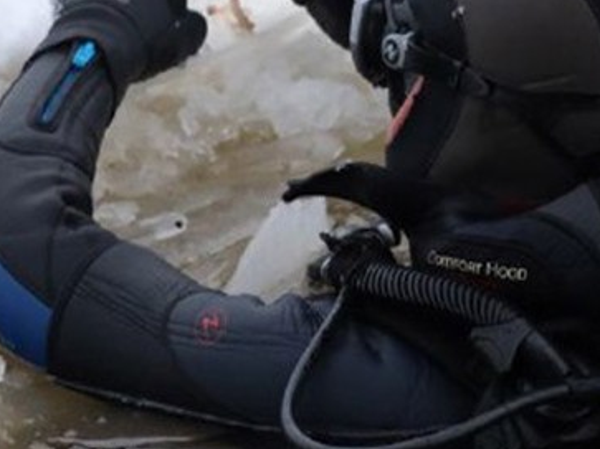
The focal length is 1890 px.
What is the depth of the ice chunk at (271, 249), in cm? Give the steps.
Edges: (320, 197), (264, 301)
True size ≈ 21.8 cm
Size in pixels = √((320 - 264)² + (301 - 197)²) = 118 px
Depth = focal length × true size / size in pixels = 1890 × 21.8 / 118 = 349.2 cm
